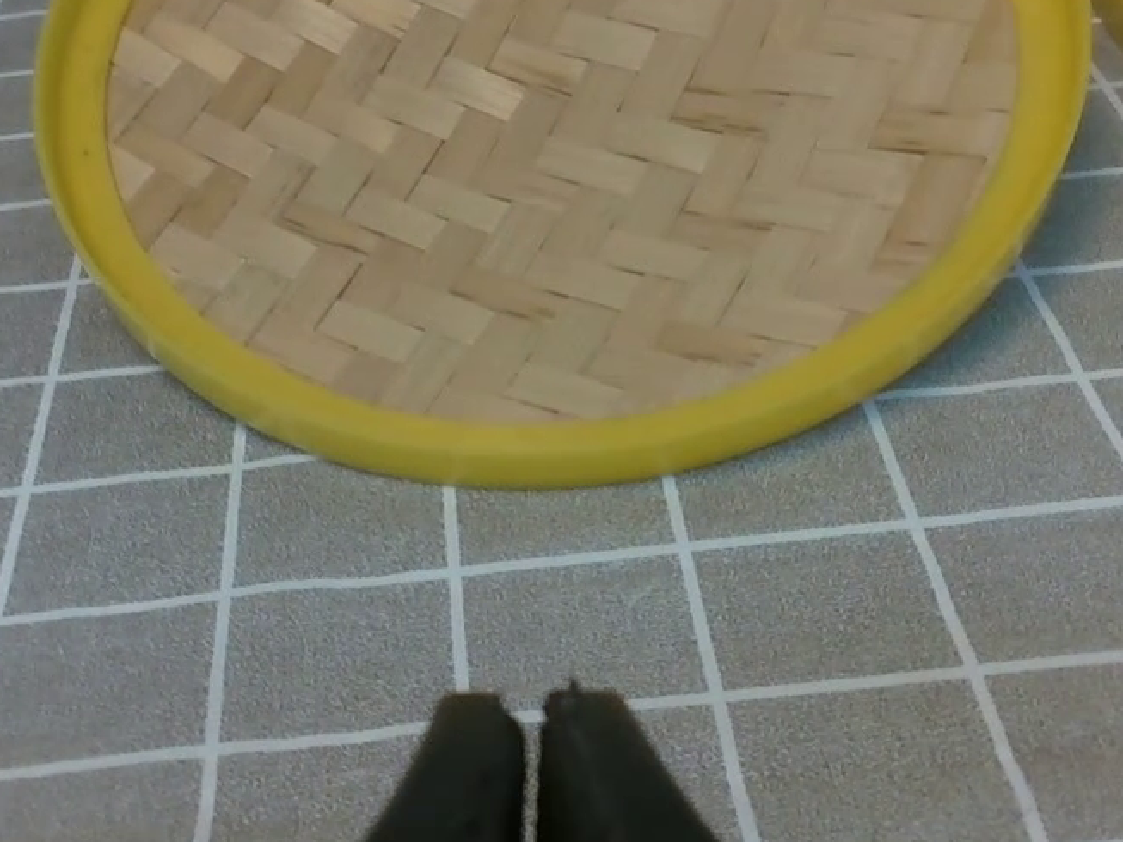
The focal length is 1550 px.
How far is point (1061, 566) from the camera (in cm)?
30.3
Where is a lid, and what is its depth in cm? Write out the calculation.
Pixel: (576, 124)
Endpoints: (36, 134), (1072, 134)
Span in pixels = 1072 - 36 = 1036 px
Actual span ≈ 24.6 cm
Distance from the camera = focal length * actual span / span in pixels = 1550 * 24.6 / 1036 = 36.8 cm
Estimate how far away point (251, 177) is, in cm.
38.9
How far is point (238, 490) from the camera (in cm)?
33.6
